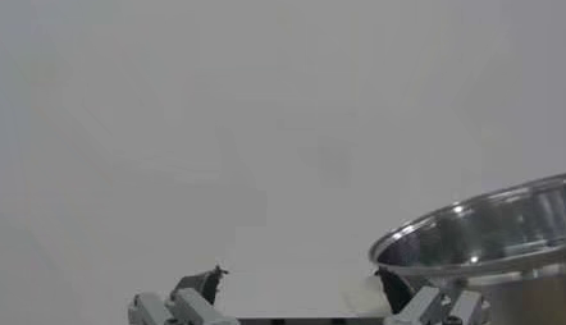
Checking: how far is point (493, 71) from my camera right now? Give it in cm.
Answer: Approx. 78.6 centimetres
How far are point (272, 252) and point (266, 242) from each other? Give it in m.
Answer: Approx. 0.020 metres
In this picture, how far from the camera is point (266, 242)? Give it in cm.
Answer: Approx. 70.9 centimetres
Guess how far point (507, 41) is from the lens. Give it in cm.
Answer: Approx. 79.5 centimetres
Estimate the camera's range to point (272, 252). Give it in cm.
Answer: Approx. 71.0 centimetres
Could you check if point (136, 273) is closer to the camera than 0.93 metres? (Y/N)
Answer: Y
